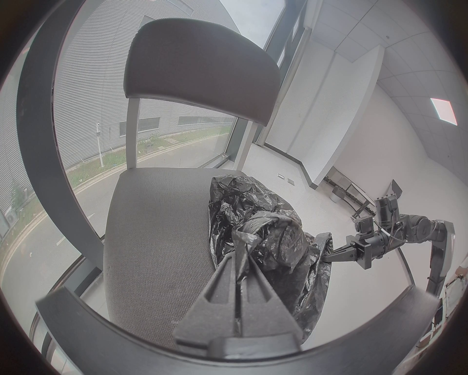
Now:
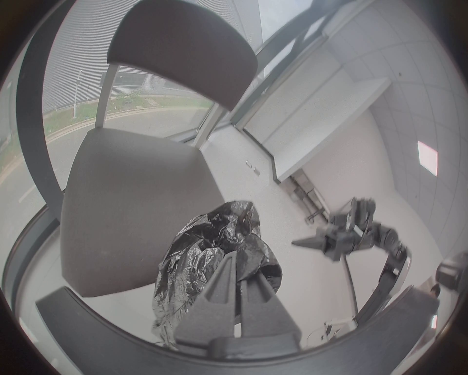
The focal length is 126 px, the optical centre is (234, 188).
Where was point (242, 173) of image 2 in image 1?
[278, 187]
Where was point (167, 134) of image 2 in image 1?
[197, 166]
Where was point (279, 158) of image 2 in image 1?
[307, 162]
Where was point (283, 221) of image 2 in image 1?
[331, 227]
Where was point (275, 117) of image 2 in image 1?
[291, 122]
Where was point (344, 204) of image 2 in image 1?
[385, 190]
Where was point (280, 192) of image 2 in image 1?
[319, 197]
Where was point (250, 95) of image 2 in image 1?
hidden
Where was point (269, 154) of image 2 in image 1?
[296, 161]
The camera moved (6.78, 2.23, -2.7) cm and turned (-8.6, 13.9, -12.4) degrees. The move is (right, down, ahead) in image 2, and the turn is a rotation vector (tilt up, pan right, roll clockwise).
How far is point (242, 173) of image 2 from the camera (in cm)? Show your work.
Match in image 1: (278, 187)
Lens distortion: small
Corrected for the turn = (278, 187) rotated by (8.6, -13.9, 12.4) degrees = (247, 174)
Parallax in x = 247 - 242 = 5 px, too small to triangulate
Depth ≈ 157.3 cm
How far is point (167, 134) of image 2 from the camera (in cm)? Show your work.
Match in image 1: (197, 166)
Lens distortion: too large to triangulate
Depth ≈ 92.4 cm
